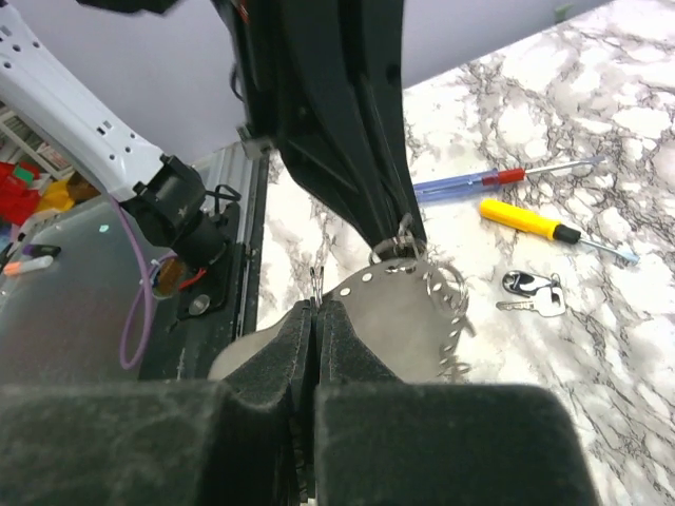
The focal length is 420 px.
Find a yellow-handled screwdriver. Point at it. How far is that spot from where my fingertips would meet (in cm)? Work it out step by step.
Where the fingertips would meet: pixel (324, 310), depth ≈ 14.9 cm
Yellow-handled screwdriver: pixel (519, 218), depth ≈ 39.2 cm
Ahead = object depth - fingertip depth = 39.2 - 14.9 = 24.3 cm
Right of the fingertips ≈ 17.6 cm
Down from the fingertips ≈ -5.5 cm
Total distance = √(ahead² + right² + down²) = √(24.3² + 17.6² + (-5.5)²) = 30.5 cm
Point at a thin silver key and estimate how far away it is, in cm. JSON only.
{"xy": [546, 300], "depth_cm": 34.3}
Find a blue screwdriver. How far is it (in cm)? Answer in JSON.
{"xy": [456, 187], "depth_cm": 45.2}
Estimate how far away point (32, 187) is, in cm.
218.7
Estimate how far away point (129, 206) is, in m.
0.460
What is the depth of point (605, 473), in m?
0.258
